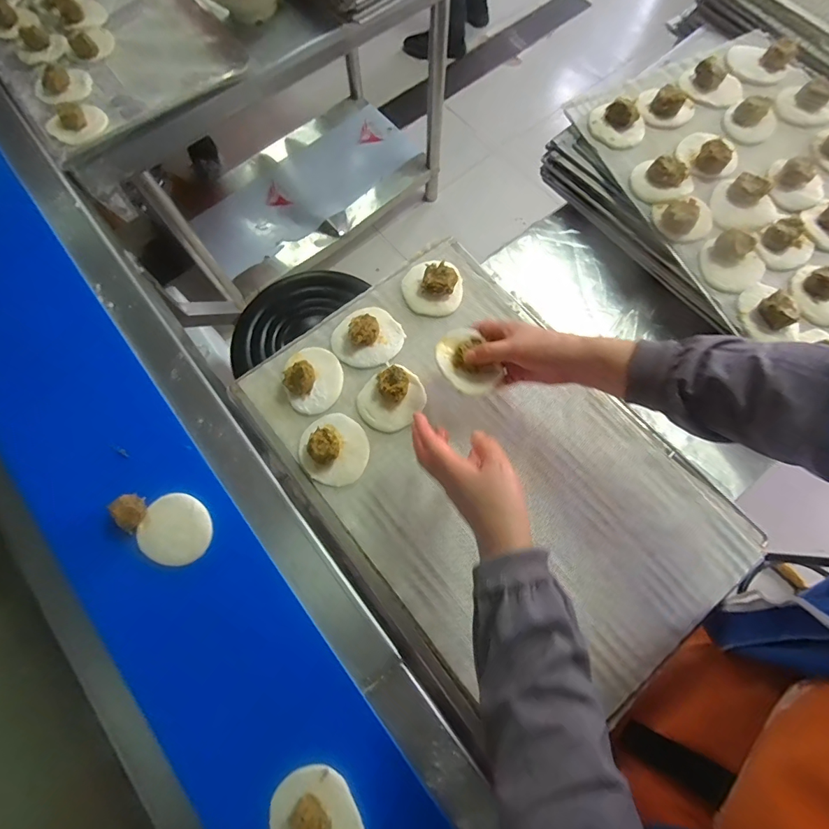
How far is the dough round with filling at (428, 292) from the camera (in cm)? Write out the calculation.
Opposite edges: (400, 289), (463, 289)
True size ≈ 9.0 cm
Apparent size = 463 - 400 = 63 px
Focal length ≈ 430 px
Depth = focal length · true size / apparent size = 430 · 9.0 / 63 = 61.4 cm
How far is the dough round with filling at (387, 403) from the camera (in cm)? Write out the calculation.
Opposite edges: (414, 374), (368, 426)
True size ≈ 9.0 cm
Apparent size = √((414 - 368)² + (426 - 374)²) = 69 px
Depth = focal length · true size / apparent size = 430 · 9.0 / 69 = 56.1 cm
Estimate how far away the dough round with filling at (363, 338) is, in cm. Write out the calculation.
Opposite edges: (390, 314), (342, 362)
True size ≈ 9.3 cm
Apparent size = √((390 - 342)² + (362 - 314)²) = 68 px
Depth = focal length · true size / apparent size = 430 · 9.3 / 68 = 58.8 cm
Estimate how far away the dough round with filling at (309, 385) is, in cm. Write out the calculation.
Opposite edges: (312, 346), (312, 415)
True size ≈ 9.1 cm
Apparent size = 415 - 346 = 69 px
Depth = focal length · true size / apparent size = 430 · 9.1 / 69 = 56.7 cm
